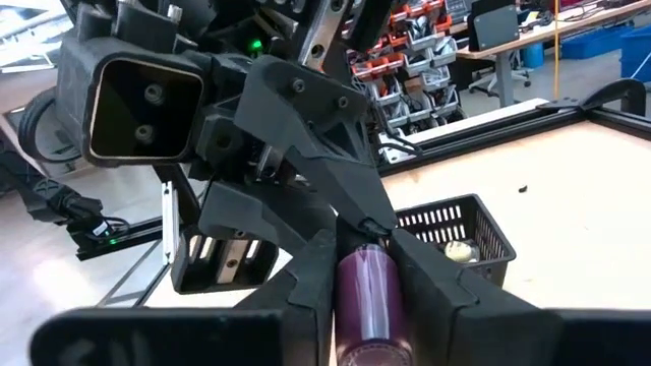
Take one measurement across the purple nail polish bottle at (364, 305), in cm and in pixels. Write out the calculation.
Actual size ≈ 1.6 cm
Edge pixels: (336, 305), (402, 305)
Size in the image = 402 - 336 = 66 px
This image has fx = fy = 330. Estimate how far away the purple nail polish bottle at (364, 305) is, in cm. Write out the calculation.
Distance from the camera = focal length · actual size / size in the image = 330 · 1.6 / 66 = 8.0 cm
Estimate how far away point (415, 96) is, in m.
2.11
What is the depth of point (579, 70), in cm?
321.8
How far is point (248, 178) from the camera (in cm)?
15.7
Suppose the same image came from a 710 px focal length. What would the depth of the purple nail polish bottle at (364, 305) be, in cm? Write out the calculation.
Distance from the camera = focal length · actual size / size in the image = 710 · 1.6 / 66 = 17.2 cm
